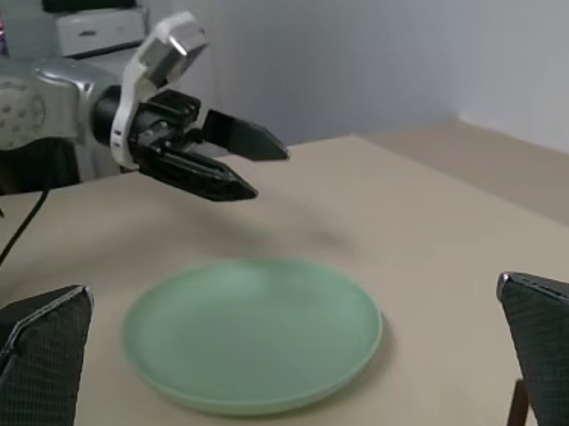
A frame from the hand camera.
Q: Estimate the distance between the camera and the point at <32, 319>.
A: ~76 millimetres
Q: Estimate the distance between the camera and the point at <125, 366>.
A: ~407 millimetres
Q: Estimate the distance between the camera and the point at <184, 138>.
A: ~468 millimetres
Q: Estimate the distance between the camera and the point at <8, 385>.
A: ~64 millimetres
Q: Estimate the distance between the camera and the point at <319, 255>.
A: ~564 millimetres
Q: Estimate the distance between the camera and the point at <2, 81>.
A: ~412 millimetres
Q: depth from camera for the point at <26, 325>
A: ~74 millimetres
